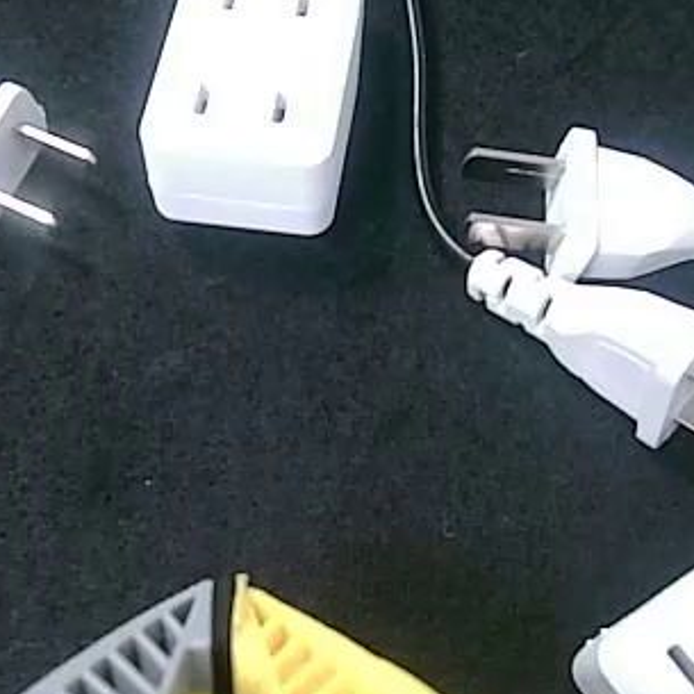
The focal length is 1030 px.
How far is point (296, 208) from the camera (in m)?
0.160
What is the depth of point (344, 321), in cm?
16.8
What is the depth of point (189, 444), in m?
0.164
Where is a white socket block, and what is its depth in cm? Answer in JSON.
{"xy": [251, 96], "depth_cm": 15.6}
